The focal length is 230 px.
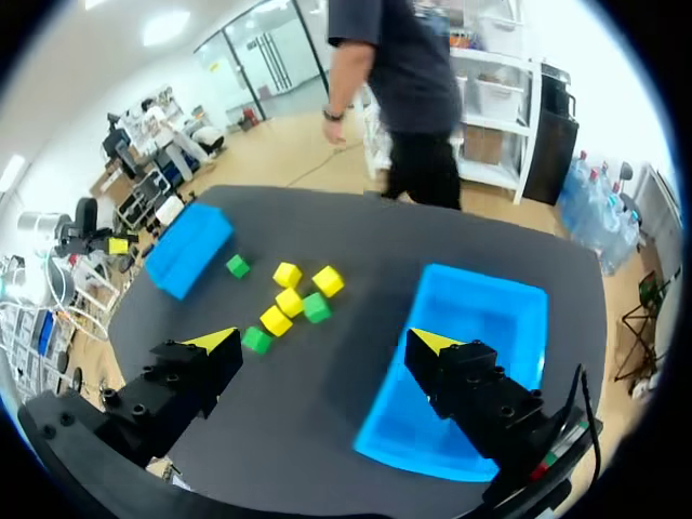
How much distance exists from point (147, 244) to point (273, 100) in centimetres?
301.7

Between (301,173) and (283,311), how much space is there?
1.879 m

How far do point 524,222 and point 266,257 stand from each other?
1501 millimetres

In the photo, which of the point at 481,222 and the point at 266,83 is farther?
the point at 266,83

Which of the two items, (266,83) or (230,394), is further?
(266,83)

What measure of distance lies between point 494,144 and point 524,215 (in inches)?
19.89

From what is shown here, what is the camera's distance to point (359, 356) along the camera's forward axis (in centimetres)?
28.4

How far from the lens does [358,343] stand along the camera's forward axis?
0.970 feet

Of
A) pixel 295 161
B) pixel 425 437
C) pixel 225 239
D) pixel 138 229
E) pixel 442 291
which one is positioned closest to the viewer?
pixel 425 437

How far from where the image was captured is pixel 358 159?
1891 mm

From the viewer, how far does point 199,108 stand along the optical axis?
10.184ft

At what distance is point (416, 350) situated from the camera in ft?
0.298

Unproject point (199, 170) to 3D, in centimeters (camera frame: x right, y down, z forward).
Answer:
(-214.9, -133.0, 308.5)

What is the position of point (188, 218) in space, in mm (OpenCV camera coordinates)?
(-405, -94, 550)

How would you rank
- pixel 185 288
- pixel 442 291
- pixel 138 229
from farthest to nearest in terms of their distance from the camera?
pixel 138 229
pixel 185 288
pixel 442 291

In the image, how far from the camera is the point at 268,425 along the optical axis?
246 mm

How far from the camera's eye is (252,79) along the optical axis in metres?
2.888

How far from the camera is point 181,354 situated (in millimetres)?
61

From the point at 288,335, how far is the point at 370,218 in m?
0.256

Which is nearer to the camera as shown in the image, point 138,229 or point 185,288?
point 185,288

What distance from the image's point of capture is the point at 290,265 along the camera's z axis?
0.375 metres

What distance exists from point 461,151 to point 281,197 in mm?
1400

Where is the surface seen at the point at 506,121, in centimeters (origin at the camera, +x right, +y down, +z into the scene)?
(98.0, -73.7, 84.3)
